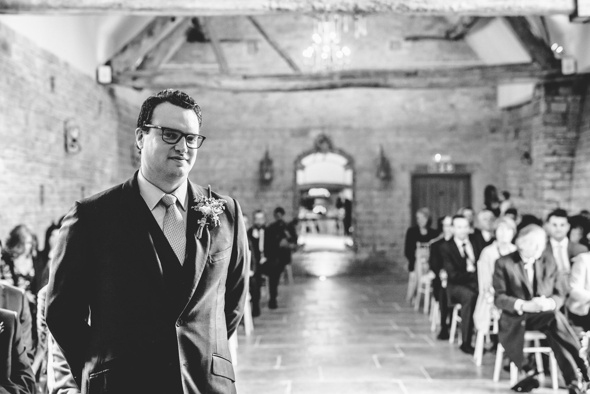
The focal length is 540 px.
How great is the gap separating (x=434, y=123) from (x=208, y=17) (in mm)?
5241

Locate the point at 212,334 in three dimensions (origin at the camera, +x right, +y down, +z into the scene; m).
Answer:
(-0.23, 0.39, 1.55)

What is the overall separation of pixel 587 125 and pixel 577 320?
4999 millimetres

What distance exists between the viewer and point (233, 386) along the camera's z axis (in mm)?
1646

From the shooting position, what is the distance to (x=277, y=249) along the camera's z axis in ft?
24.7

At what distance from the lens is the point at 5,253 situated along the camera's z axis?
429 centimetres

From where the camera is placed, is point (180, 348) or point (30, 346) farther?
point (30, 346)

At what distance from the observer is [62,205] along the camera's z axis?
6.79 metres

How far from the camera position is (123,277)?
145 cm

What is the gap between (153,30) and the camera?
8.81 m

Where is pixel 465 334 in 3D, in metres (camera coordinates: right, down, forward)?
(1.56, 1.27, 5.03)

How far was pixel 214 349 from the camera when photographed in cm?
155

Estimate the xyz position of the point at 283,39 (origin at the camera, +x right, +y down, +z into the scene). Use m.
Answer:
(-0.24, -3.27, 11.31)

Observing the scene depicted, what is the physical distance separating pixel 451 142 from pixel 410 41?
224 cm

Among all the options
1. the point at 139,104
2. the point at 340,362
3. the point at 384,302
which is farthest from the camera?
the point at 139,104

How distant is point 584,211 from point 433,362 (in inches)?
125

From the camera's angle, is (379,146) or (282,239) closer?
(282,239)

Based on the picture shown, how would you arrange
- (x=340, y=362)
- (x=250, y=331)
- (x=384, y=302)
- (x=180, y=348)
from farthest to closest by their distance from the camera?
(x=384, y=302), (x=250, y=331), (x=340, y=362), (x=180, y=348)

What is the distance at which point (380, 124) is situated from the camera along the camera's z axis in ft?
36.6

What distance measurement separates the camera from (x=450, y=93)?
11.1 meters

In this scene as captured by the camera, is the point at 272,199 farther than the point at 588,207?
Yes

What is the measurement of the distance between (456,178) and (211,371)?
10391 mm

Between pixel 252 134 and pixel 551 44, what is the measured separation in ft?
18.5
